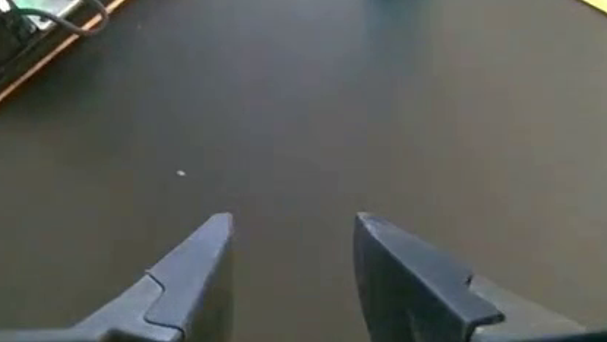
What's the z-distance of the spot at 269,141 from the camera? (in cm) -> approx. 34.7 centimetres
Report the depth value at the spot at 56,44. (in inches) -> approx. 15.2 inches
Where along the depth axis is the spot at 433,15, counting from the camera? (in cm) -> approx. 37.8 centimetres
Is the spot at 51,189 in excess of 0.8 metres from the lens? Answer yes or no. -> no
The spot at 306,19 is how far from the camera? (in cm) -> approx. 38.4 centimetres
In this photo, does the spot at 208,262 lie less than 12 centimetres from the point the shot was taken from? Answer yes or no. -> yes
